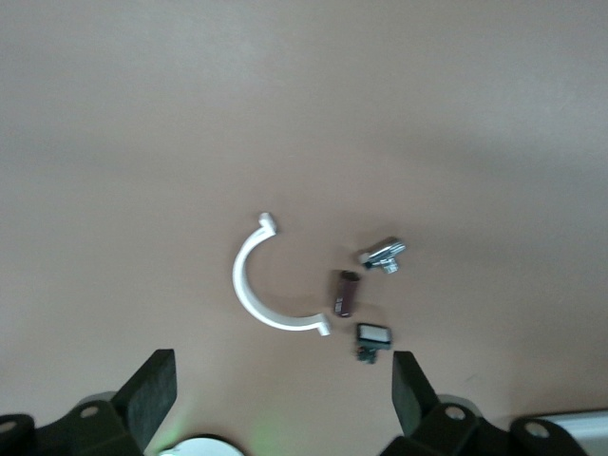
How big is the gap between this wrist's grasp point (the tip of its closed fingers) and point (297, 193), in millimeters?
344

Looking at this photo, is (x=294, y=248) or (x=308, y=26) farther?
(x=294, y=248)

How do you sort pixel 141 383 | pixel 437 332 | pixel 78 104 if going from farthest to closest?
pixel 437 332, pixel 78 104, pixel 141 383

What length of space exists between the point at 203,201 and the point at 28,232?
0.279 metres

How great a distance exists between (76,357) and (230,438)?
0.303 m

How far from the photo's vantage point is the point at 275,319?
545 millimetres

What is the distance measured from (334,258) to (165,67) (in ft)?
1.069

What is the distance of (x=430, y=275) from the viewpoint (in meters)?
0.517

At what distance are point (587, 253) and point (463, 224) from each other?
0.173m

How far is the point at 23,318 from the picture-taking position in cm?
60.0

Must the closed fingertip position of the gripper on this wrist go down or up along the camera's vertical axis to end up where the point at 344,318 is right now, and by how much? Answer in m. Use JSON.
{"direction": "down", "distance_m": 0.068}

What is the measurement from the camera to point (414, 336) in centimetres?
55.6

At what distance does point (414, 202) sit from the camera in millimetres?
481

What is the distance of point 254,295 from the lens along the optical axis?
1.801ft

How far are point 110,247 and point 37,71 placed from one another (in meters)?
0.243

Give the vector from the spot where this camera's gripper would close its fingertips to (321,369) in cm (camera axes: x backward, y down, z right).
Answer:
(-42.7, 15.8, 3.4)

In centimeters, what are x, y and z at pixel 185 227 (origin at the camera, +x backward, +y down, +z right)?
(-51.9, -0.6, -17.1)

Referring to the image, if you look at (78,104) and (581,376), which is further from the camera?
(581,376)

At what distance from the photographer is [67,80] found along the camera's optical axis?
458mm

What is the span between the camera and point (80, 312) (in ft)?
1.927

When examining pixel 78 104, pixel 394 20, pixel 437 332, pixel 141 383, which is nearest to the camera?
pixel 141 383

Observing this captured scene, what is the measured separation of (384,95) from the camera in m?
0.437

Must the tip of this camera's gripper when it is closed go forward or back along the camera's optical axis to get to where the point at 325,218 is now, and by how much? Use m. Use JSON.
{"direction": "forward", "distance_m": 0.334}

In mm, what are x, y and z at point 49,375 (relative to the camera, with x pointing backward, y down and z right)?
(-642, 253, -453)

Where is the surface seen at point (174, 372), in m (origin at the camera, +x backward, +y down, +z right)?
(-0.158, 0.061, -0.057)

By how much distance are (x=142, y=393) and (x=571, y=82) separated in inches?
20.28

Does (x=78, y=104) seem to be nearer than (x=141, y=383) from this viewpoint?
No
